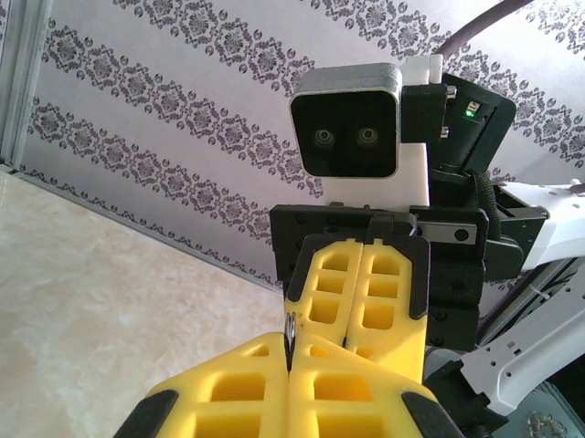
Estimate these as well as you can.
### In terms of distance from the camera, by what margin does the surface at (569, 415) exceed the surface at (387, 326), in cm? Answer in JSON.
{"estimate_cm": 65.9}

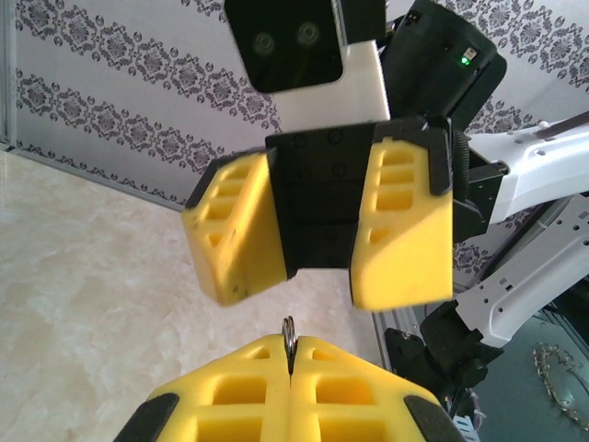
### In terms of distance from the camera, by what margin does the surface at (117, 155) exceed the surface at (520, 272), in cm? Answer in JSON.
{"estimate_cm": 27.7}

